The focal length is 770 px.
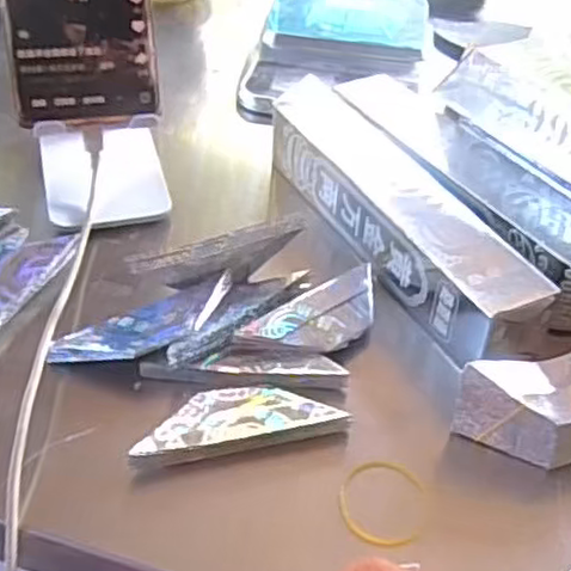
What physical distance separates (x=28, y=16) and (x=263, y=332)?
0.202 m

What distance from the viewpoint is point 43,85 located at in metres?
0.405

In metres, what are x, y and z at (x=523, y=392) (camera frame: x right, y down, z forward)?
(0.095, 0.043, 0.303)

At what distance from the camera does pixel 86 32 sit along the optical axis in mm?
403

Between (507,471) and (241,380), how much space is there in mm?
121

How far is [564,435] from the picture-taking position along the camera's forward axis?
0.309 m

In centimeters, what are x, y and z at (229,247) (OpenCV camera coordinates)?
(-2.6, -1.8, 37.5)

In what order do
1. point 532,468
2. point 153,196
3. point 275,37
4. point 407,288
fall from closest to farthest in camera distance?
1. point 532,468
2. point 407,288
3. point 153,196
4. point 275,37

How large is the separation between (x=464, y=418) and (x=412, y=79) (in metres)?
0.302

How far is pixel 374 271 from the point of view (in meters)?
0.396

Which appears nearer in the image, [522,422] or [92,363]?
[522,422]

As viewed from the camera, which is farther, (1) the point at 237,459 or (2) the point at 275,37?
(2) the point at 275,37

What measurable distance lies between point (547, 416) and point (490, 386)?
2.5 cm

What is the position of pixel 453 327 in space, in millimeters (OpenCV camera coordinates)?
(77, 19, 351)

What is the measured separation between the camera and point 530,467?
32.4 cm

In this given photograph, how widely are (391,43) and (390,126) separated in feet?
0.399

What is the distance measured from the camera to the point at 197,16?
2.187 feet

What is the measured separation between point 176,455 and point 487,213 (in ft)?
0.636

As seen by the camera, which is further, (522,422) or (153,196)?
(153,196)

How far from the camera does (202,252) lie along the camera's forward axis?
1.214ft

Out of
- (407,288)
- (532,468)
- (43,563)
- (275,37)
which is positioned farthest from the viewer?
(275,37)

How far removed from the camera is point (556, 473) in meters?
0.325

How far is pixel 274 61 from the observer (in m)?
0.547
